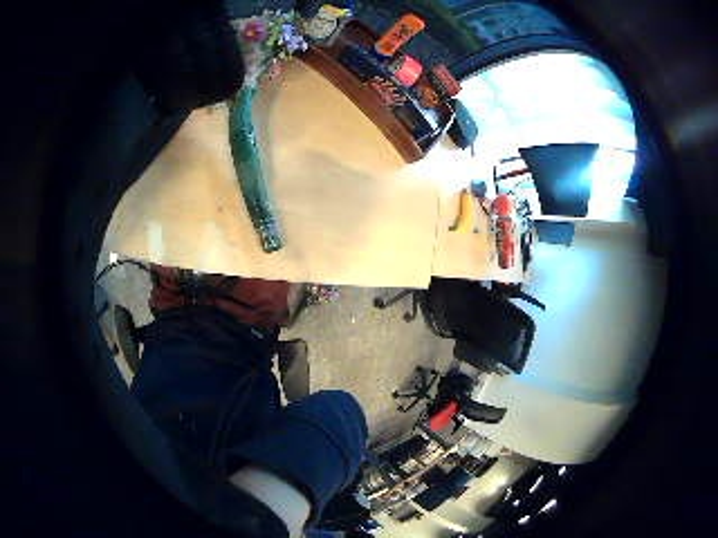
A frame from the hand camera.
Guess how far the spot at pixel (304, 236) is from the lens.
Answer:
22.3cm.
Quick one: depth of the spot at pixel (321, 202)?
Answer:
23.6cm.
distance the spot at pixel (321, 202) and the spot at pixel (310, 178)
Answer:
3.8cm.
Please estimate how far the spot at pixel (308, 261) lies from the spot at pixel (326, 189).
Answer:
10.5cm.
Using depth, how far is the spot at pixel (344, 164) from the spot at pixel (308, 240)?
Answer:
13.0cm.
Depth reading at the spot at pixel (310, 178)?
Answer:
22.6cm.
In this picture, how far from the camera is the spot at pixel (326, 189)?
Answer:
23.9cm.
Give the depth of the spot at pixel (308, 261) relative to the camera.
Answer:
22.7cm.
